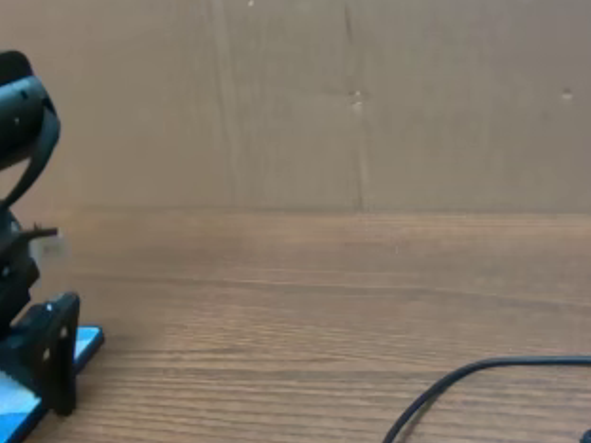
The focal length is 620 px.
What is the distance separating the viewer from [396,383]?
39.7cm

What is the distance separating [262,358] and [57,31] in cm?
47.0

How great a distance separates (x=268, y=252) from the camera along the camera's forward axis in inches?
23.24

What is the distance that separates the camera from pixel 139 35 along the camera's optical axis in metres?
0.66

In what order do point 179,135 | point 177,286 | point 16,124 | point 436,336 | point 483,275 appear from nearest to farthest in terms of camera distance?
point 16,124 → point 436,336 → point 483,275 → point 177,286 → point 179,135

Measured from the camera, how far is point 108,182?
74.8 cm

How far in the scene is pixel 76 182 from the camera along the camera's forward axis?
2.504 feet

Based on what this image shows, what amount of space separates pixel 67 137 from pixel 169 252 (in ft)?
0.78

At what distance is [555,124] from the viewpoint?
55.8 centimetres

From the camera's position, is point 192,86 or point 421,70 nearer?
point 421,70

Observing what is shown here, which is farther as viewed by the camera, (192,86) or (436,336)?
(192,86)

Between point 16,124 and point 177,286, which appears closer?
point 16,124

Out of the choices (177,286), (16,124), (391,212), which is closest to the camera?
(16,124)

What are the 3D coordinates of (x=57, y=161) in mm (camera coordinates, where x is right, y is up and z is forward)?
(-298, 75, 761)

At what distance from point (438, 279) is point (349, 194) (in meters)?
0.17

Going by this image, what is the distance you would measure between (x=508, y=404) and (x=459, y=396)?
0.03 meters

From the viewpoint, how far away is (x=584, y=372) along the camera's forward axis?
0.39 metres

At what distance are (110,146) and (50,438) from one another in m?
0.41

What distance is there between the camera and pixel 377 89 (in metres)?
0.60

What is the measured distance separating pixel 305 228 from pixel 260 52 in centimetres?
18.4

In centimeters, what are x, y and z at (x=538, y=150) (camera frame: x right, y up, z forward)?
(22.3, 6.5, 57.2)

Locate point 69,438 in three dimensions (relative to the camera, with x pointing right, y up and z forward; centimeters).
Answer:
(-14.4, -13.8, 38.4)

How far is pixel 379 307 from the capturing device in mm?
479
